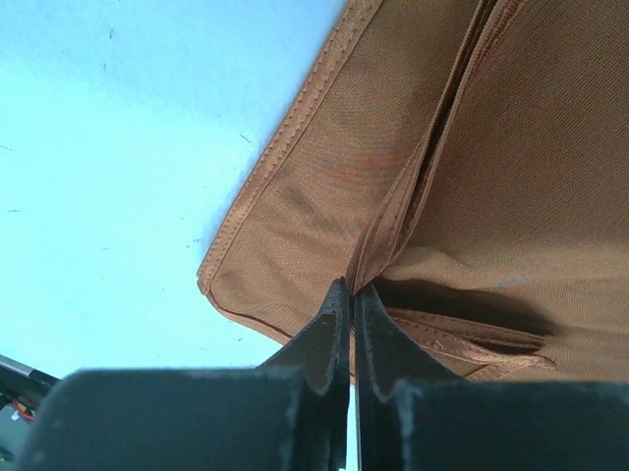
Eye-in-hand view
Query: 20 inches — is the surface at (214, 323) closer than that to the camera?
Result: yes
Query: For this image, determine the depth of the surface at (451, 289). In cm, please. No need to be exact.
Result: about 17 centimeters
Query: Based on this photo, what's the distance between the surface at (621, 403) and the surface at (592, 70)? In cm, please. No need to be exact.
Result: about 10 centimeters
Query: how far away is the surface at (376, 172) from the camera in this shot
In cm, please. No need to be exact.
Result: about 15 centimeters
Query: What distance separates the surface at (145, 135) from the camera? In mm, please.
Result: about 182 millimeters
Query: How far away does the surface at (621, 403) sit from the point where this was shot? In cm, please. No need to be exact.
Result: about 3 centimeters
